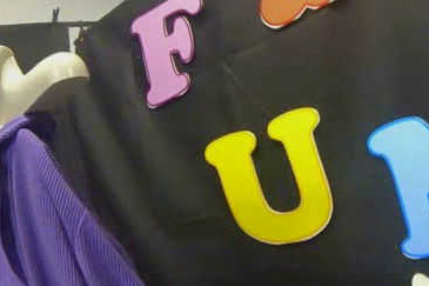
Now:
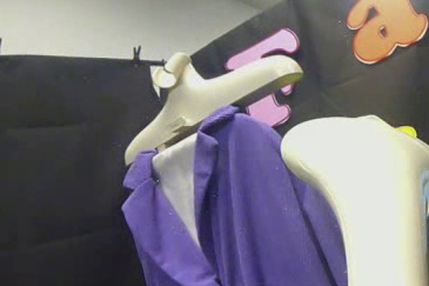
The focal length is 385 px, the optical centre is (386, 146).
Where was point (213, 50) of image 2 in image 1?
[123, 11]
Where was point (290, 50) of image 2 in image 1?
[193, 11]
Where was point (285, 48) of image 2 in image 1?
[187, 10]
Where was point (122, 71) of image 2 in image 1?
[40, 35]
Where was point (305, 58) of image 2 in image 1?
[207, 20]
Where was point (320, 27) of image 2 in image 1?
out of view
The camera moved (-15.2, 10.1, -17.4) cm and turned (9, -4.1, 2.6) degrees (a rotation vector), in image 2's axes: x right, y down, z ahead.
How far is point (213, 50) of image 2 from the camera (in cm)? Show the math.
Match in image 1: (123, 11)
Lens distortion: too large to triangulate
Estimated depth ≈ 122.4 cm
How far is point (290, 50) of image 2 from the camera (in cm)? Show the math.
Match in image 1: (193, 11)
Lens distortion: too large to triangulate
Estimated depth ≈ 111.0 cm
